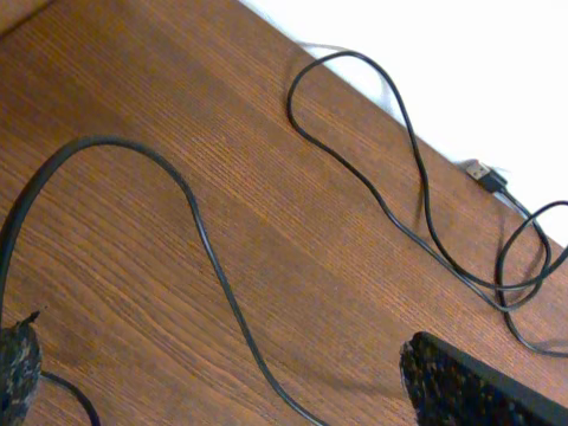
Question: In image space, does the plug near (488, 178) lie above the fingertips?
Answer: Yep.

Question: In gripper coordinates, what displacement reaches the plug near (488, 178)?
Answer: Right: 20.4 cm, down: 3.5 cm, forward: 21.3 cm.

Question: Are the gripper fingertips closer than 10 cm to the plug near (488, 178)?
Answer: Nope.

